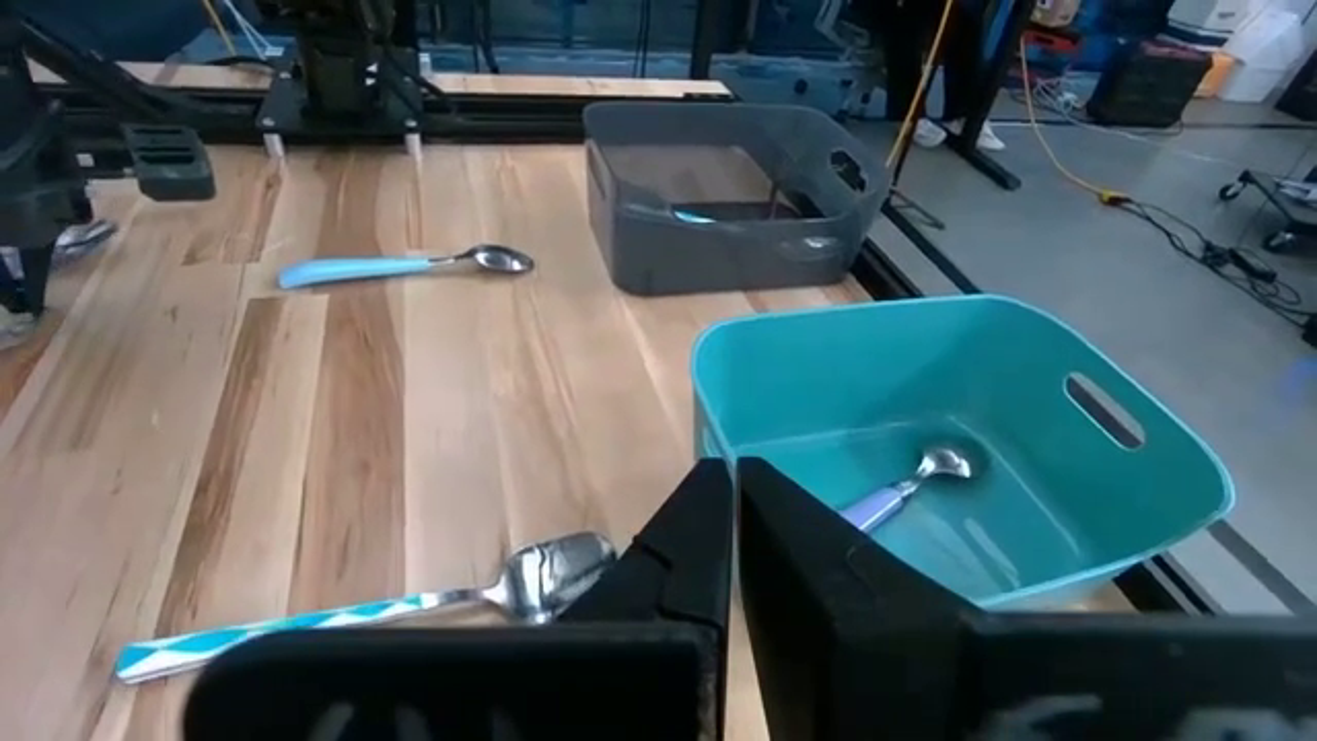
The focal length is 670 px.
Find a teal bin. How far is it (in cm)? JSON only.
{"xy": [834, 387], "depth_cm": 34.8}
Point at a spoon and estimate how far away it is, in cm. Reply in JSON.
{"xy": [556, 567], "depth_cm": 26.9}
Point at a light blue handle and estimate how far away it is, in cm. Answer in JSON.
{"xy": [340, 268], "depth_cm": 41.4}
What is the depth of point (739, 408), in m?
0.34
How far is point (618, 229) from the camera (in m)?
0.42
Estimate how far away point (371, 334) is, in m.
0.39
